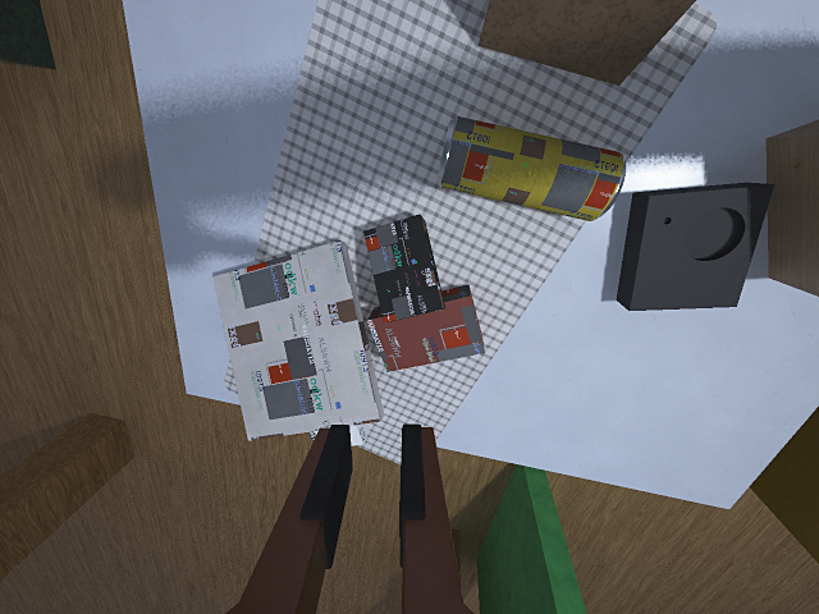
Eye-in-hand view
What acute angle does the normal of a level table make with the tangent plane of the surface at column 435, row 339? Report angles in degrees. 90 deg
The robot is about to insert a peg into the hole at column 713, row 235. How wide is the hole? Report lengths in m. 0.043 m
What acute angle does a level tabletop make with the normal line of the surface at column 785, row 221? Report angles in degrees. 0 deg
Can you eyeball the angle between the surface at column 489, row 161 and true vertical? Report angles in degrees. 90 deg
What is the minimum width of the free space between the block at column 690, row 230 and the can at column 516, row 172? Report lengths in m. 0.033 m
